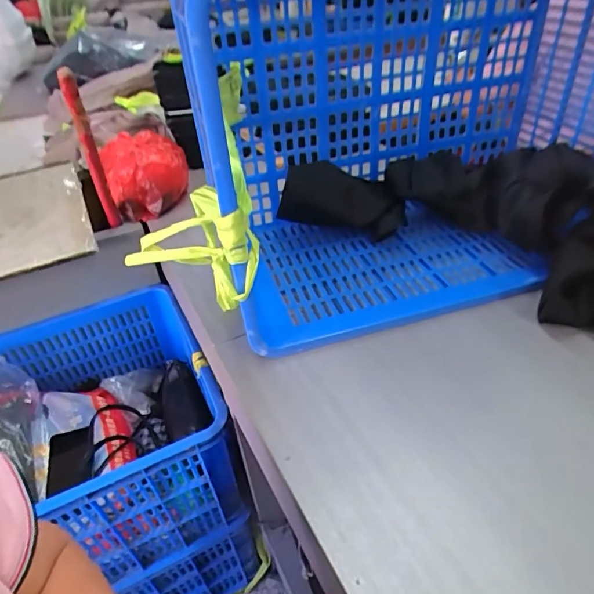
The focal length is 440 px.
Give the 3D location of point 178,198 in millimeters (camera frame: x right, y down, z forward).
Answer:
(-239, -200, 890)

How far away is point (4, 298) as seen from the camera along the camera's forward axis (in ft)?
2.982

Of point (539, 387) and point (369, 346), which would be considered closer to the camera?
point (539, 387)

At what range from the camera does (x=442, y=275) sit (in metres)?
0.651

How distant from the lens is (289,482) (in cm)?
44.3

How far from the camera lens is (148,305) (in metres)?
0.914

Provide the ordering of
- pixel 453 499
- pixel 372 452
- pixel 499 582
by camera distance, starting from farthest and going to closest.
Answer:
1. pixel 372 452
2. pixel 453 499
3. pixel 499 582

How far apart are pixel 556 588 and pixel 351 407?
0.233m

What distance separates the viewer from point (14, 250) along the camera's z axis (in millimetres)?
771

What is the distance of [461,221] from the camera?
747 millimetres

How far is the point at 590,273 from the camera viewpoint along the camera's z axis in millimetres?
526

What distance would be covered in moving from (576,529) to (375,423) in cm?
19.9

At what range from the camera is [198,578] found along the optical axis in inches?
35.15

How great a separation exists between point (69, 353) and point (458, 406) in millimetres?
770

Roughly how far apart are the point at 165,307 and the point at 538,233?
683 millimetres

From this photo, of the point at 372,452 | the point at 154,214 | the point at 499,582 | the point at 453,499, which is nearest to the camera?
the point at 499,582

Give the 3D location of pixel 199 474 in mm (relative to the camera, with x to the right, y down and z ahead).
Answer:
(-155, 282, 701)

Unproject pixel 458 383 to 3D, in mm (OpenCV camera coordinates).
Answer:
(184, 98, 501)

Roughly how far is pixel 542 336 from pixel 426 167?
0.320 metres

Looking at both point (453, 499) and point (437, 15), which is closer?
point (453, 499)

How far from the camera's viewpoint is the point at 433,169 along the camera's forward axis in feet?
2.317

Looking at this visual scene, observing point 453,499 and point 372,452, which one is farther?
point 372,452

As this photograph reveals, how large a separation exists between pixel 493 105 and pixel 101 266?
0.812 metres
